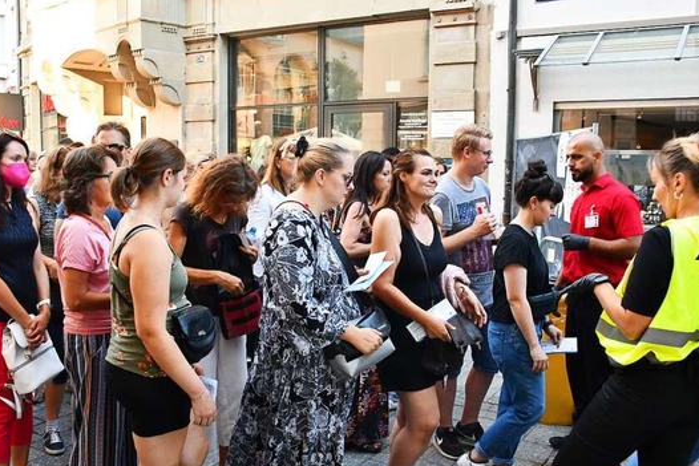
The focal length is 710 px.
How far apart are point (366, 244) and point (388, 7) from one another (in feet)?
22.2

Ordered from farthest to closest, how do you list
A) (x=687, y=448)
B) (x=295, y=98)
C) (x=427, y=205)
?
1. (x=295, y=98)
2. (x=427, y=205)
3. (x=687, y=448)

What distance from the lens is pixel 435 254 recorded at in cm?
360

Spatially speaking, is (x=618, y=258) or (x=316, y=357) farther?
(x=618, y=258)

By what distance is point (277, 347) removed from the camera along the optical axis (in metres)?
3.09

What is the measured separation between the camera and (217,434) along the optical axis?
13.0 feet

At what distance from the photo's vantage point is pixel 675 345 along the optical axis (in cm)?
246

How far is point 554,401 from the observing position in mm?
4991

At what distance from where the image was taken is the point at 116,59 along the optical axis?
39.8 ft

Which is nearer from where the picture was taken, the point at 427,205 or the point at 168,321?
the point at 168,321

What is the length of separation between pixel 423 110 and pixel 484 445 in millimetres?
7410

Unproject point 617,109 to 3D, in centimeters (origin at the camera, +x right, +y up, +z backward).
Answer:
(333, 153, -896)

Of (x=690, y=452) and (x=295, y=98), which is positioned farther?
(x=295, y=98)

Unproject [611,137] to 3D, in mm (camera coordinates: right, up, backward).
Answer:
(3310, 1205, -9082)

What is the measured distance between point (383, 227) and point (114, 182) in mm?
1281

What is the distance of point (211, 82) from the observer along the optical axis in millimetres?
12319

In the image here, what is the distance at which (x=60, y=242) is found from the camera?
10.6 feet

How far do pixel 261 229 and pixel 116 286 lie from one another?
2.19 metres

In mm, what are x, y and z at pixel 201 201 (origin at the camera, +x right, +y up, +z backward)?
(-771, 166, -3657)

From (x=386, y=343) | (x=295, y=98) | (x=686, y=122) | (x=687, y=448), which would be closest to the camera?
(x=687, y=448)

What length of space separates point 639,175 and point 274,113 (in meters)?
6.04

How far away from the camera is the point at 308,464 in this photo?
2996 millimetres

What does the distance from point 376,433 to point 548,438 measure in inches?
47.0
